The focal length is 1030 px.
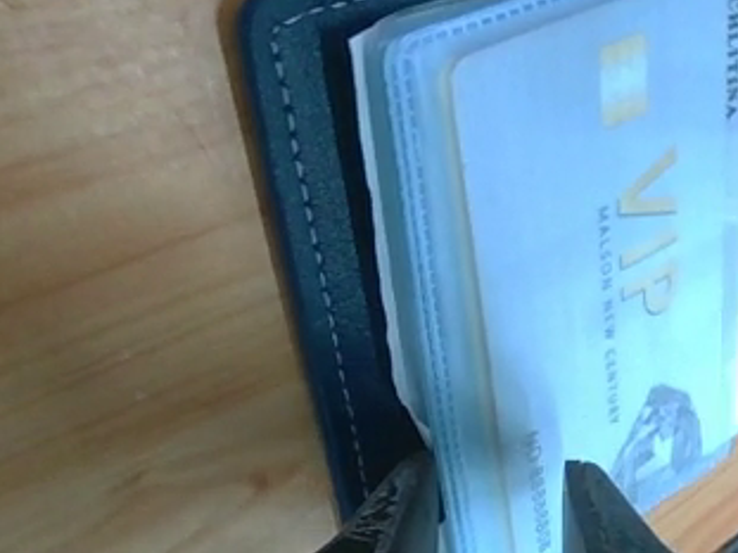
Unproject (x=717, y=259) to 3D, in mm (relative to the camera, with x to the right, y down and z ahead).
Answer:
(56, -3, 159)

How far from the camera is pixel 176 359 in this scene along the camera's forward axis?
12.6cm

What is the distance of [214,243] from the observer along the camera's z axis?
12.3 centimetres

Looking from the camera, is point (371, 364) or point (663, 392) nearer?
point (371, 364)

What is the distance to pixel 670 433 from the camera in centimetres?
16.9

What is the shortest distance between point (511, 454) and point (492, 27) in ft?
0.204

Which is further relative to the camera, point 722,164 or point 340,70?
point 722,164

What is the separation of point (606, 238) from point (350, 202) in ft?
0.131

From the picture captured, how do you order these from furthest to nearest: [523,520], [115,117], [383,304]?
[523,520], [383,304], [115,117]

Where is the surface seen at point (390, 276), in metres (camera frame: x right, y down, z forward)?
(0.003, 0.000, 0.130)

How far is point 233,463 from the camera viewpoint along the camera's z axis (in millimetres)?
135

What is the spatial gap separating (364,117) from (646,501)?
0.092 metres

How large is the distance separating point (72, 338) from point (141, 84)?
2.9 centimetres

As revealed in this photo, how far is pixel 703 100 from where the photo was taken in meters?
0.144

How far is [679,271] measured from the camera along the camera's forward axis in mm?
155

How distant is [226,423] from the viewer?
13.3 cm

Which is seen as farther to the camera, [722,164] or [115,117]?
[722,164]

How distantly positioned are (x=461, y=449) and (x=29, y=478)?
5.6cm

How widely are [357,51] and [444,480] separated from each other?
62 millimetres

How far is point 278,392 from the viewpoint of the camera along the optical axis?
0.136 m

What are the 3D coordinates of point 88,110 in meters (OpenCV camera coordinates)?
(-0.028, -0.017, 0.110)

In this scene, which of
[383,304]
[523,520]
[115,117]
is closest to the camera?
[115,117]

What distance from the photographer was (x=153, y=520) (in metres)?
0.132
